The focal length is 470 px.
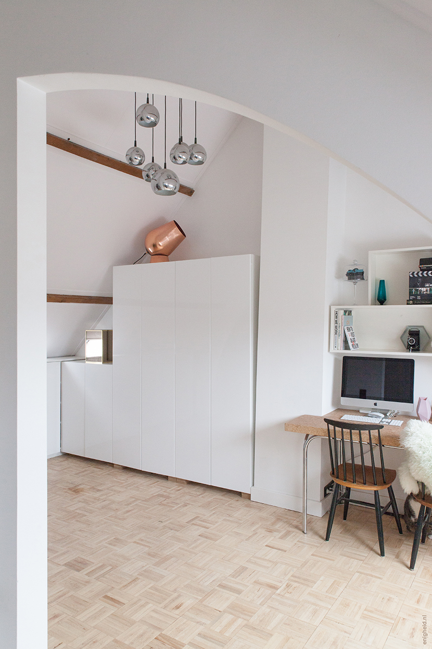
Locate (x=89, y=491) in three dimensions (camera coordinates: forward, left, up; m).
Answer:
(4.11, 1.10, -1.45)

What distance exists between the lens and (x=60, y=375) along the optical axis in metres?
5.16

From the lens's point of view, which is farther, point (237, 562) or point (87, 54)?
point (237, 562)

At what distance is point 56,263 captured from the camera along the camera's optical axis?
4.46 m

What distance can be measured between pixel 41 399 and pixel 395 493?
3.06 m

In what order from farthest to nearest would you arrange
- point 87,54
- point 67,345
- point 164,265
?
1. point 67,345
2. point 164,265
3. point 87,54

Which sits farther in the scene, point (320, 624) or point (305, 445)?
point (305, 445)

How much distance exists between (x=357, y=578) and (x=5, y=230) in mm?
2602

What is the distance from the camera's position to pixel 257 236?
450 cm

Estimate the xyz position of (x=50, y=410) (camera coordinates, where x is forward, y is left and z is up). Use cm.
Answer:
(508, 178, -92)

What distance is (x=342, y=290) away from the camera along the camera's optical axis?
378 centimetres

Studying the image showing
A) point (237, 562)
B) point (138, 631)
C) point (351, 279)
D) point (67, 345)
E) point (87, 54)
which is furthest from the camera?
point (67, 345)

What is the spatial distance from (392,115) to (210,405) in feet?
9.85

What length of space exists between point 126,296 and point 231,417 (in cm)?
159

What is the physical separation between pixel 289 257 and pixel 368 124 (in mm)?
2292

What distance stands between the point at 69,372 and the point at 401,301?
3414 mm

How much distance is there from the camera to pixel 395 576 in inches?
107

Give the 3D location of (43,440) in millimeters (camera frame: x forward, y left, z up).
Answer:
(1462, 534, -358)

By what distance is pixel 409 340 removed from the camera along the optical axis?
11.4ft

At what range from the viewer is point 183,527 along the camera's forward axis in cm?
337

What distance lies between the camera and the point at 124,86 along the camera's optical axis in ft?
4.50

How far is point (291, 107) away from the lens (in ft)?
4.25
